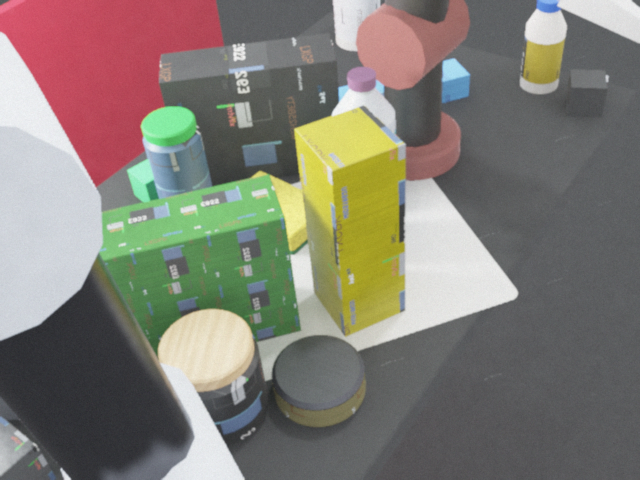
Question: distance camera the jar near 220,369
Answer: 639 mm

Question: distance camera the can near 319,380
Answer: 698 mm

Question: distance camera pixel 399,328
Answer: 780 mm

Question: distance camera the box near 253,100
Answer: 895 mm

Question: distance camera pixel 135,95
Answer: 1364 mm

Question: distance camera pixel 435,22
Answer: 830 mm

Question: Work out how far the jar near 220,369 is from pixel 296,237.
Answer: 249 mm

